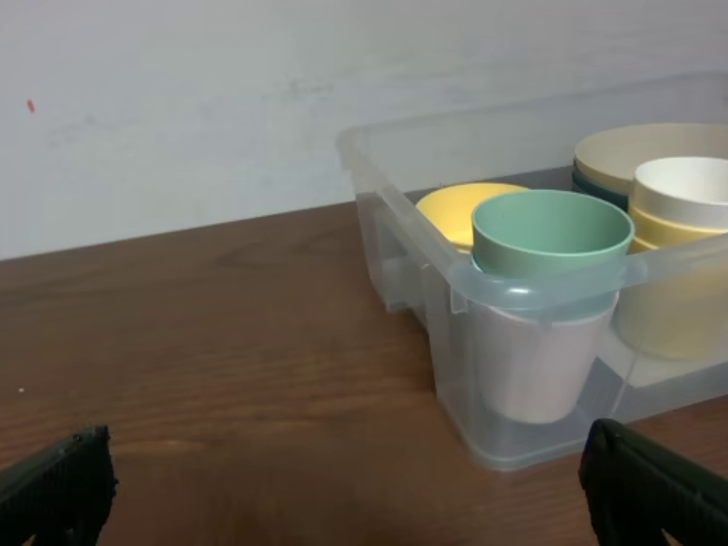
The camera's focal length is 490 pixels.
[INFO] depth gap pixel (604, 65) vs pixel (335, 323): 7.7 inches.
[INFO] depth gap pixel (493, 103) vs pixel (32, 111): 4.0 inches.
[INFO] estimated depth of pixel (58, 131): 19.9 inches.
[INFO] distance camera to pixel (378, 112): 22.6 inches.
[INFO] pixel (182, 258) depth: 20.8 inches.
